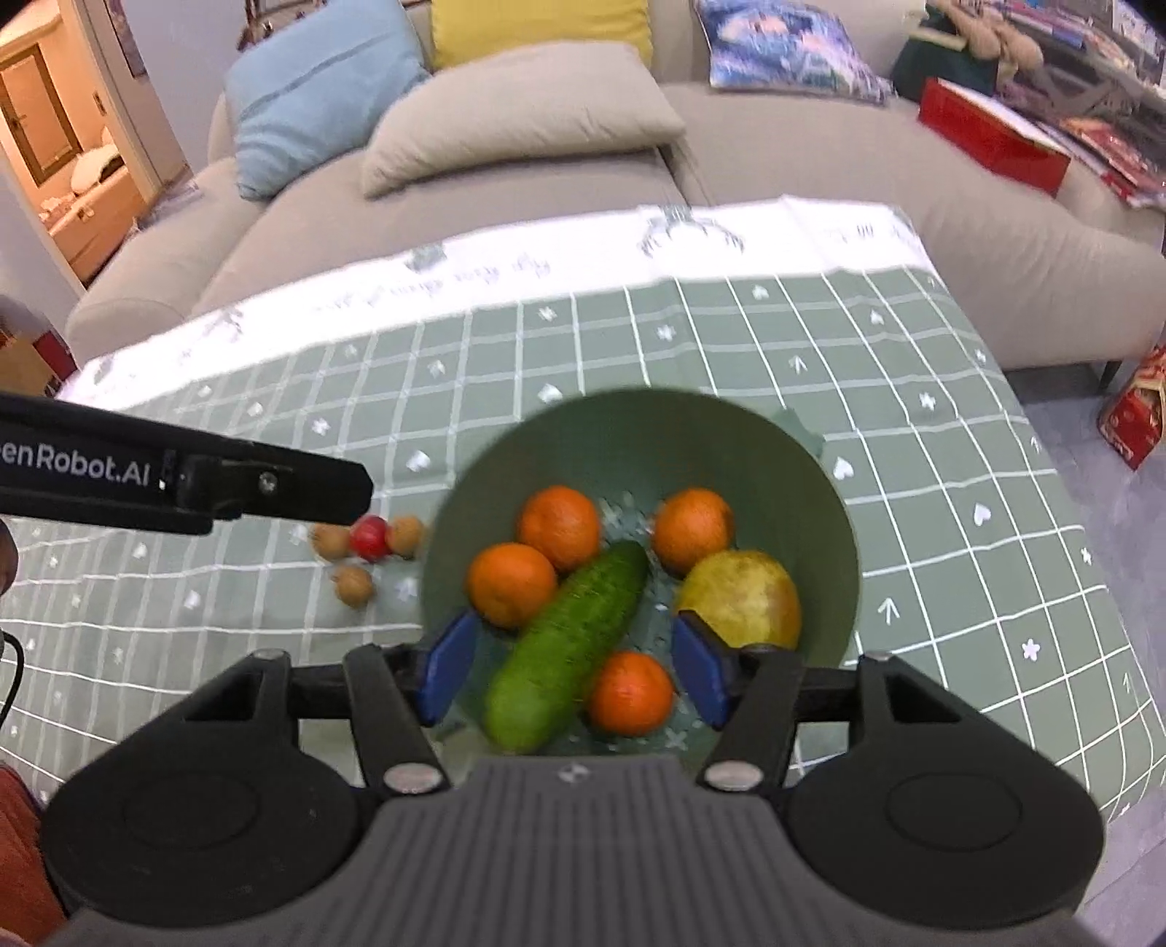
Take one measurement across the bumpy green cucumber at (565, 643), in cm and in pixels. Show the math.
Physical size: about 3.4 cm
Edges: (532, 622), (601, 667)
Size in the image = sqrt((601 - 532)^2 + (667 - 622)^2) = 82 px
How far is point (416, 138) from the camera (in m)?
0.614
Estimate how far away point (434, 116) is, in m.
0.625
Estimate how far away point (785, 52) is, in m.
0.678
